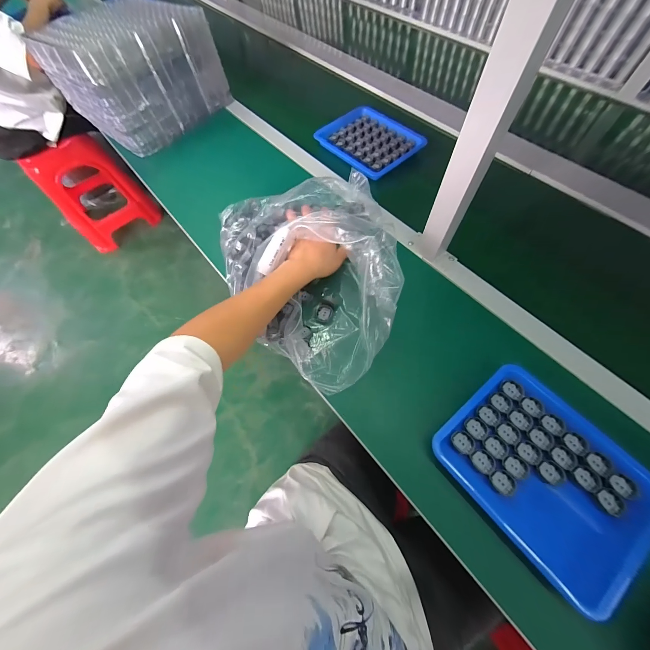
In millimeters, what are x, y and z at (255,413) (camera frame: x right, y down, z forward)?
(-277, 350, 1084)

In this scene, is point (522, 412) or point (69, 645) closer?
point (69, 645)

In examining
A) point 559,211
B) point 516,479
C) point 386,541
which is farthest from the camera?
point 559,211

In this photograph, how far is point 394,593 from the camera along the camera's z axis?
36.7 centimetres

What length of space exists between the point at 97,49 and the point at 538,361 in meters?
0.94

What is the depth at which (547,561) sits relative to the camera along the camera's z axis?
291mm

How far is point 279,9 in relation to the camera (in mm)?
1205

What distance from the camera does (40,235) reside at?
1.41 metres

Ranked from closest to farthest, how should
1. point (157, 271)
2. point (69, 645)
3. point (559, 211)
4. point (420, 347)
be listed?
point (69, 645)
point (420, 347)
point (559, 211)
point (157, 271)

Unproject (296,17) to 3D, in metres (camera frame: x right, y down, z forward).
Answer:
(-0.122, -1.312, 1.165)

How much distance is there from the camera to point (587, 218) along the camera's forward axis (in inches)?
22.48

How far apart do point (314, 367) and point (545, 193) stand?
729 millimetres

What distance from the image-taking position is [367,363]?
15.72 inches

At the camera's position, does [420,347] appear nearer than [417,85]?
Yes

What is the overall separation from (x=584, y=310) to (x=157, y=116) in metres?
1.02

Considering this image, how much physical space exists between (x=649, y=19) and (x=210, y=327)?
3.621 ft

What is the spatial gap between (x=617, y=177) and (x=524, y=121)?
12.26 inches

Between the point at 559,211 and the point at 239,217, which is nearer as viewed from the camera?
the point at 239,217

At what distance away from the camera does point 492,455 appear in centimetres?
34.6

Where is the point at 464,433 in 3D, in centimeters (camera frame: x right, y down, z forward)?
(18.4, 14.4, 36.1)

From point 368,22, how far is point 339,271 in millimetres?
1144

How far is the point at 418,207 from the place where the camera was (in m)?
0.55

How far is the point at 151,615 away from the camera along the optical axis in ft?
0.46
